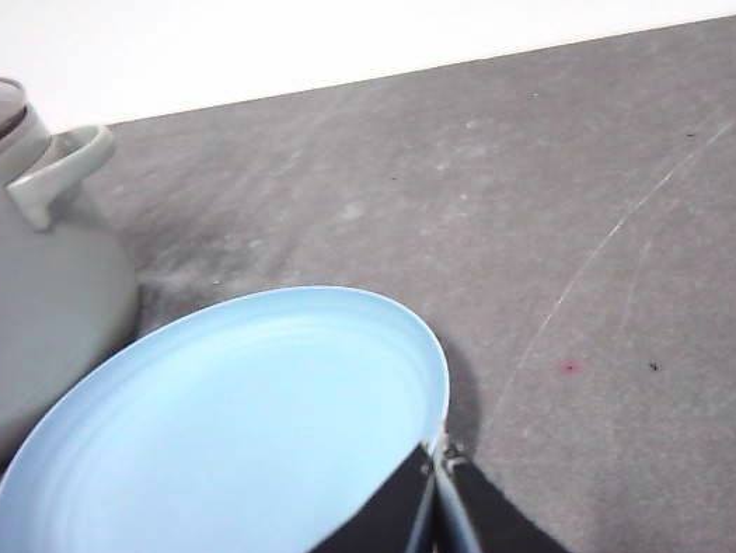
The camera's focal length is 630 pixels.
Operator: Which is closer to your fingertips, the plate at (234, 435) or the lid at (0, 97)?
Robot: plate
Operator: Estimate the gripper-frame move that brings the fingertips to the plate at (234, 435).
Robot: left 3.7 inches, down 3.1 inches and forward 5.7 inches
